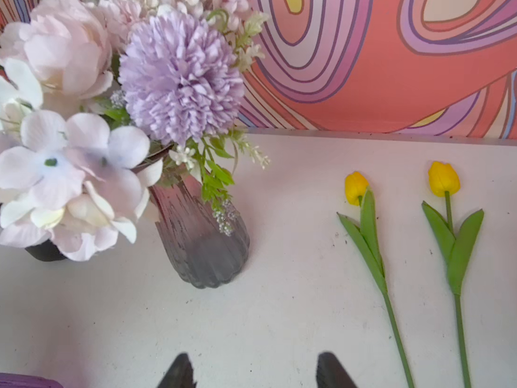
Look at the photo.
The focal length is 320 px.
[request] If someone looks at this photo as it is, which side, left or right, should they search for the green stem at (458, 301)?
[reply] right
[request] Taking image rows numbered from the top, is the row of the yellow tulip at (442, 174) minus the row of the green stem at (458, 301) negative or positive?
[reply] negative
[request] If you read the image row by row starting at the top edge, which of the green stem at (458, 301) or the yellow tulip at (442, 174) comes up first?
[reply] the yellow tulip
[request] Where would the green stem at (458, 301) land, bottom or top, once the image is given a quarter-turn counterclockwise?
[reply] top
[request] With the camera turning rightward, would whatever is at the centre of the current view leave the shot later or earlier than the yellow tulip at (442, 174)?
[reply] earlier
